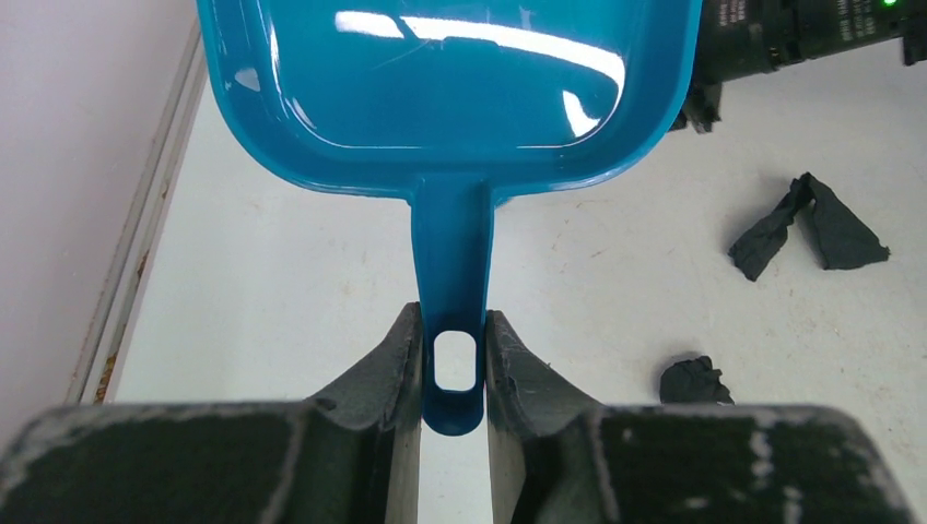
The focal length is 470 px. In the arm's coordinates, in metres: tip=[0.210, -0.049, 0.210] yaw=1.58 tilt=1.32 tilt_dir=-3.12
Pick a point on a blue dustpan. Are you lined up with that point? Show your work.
Blue dustpan: pixel (454, 86)
Going straight down, the gripper lands at: (460, 319)
Error right in the image: about 0.001 m
Error up in the image: about 0.049 m
Image right, in the arm's axes = (cos(yaw), sin(yaw)) = (cos(1.58), sin(1.58)) = (-0.009, 1.000)
Image up, in the arm's axes = (-sin(yaw), cos(yaw)) = (-1.000, -0.009)
Move = error right * image right + error up * image up = 0.001 * (-0.009, 1.000) + 0.049 * (-1.000, -0.009) = (-0.049, 0.001) m
Goal = tip + move = (0.210, -0.049) + (-0.049, 0.001) = (0.161, -0.048) m
Length of the move = sqrt((-0.049)^2 + 0.001^2) = 0.049 m
Lined up (within 0.02 m)? 0.049 >= 0.02, so no
